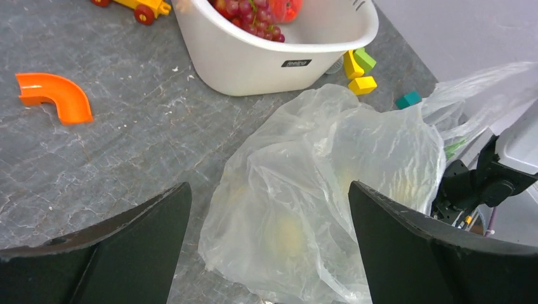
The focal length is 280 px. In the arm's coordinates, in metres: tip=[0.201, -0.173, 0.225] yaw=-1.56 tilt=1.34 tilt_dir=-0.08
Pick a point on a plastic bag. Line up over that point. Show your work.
Plastic bag: at (279, 245)
Where the gripper would land: (213, 235)
Error right in the image ≈ 0.055 m
Error up in the image ≈ -0.015 m
Image right, in the arm's axes = (cos(yaw), sin(yaw)) = (cos(-1.56), sin(-1.56)) = (0.011, -1.000)
Image up, in the arm's axes = (-sin(yaw), cos(yaw)) = (1.000, 0.011)
Move = error right × image right + error up × image up = 0.055 × (0.011, -1.000) + (-0.015) × (1.000, 0.011) = (-0.014, -0.055) m
Goal = tip + move = (0.201, -0.173) + (-0.014, -0.055) = (0.187, -0.228) m
Length of the move = √((-0.014)² + (-0.055)²) = 0.057 m
Lined up already (within 0.02 m)? 0.057 ≥ 0.02, so no
